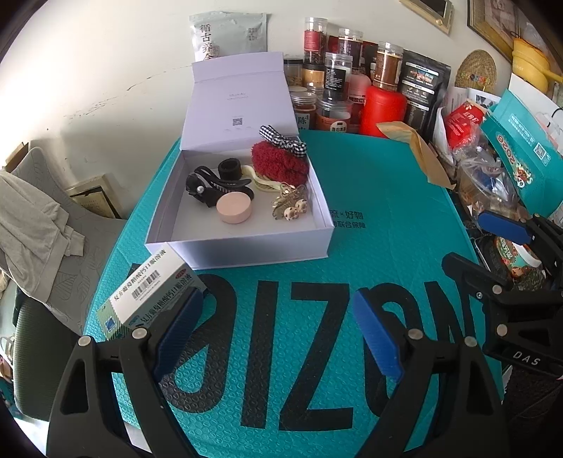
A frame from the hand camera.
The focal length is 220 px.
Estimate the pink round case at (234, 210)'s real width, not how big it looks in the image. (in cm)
5.0 centimetres
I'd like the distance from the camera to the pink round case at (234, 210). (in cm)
30.5 centimetres
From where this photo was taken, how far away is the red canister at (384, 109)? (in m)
0.388 metres
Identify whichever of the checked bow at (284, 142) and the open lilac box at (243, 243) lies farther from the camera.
The checked bow
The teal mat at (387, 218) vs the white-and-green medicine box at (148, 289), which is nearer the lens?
The white-and-green medicine box
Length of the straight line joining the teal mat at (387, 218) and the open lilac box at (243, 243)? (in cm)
23.5 centimetres
